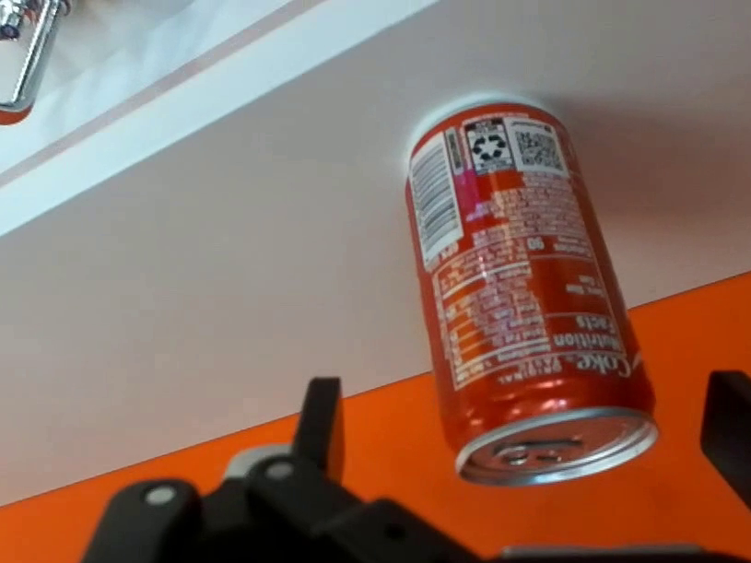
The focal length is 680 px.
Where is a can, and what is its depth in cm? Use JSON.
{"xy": [524, 267], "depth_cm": 17.0}
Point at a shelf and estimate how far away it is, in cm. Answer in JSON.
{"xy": [170, 267], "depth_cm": 26.4}
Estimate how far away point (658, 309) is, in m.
0.332
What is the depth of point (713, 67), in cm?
20.7
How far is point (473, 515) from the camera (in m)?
0.334
